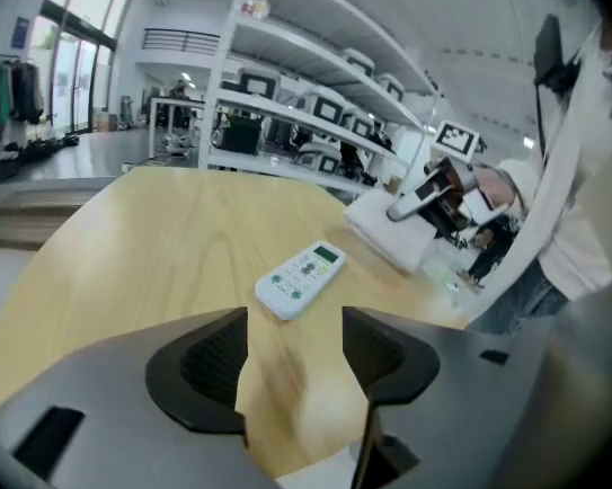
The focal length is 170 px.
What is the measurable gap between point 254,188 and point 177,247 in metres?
0.267

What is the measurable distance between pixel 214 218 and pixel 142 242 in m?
0.114

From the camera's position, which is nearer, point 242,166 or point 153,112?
point 242,166

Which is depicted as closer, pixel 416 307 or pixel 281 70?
pixel 416 307

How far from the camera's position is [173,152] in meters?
1.588

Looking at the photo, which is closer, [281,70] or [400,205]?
[400,205]

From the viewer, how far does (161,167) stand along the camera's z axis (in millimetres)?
353

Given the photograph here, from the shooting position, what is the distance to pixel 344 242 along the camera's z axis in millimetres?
304

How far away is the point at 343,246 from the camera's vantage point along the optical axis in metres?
0.295

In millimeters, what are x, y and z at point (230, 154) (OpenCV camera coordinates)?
(-483, -575, 942)

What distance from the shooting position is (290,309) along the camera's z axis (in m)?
0.145

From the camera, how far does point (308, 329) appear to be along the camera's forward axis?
0.494 feet

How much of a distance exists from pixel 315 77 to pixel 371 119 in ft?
2.046

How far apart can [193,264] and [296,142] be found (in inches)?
214.56

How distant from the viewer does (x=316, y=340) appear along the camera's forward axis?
0.471ft

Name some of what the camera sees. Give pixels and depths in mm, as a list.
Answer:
- white remote control (299,278): 173 mm

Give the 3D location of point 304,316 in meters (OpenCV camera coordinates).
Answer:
(-0.001, 0.070, 0.161)

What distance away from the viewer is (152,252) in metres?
0.151
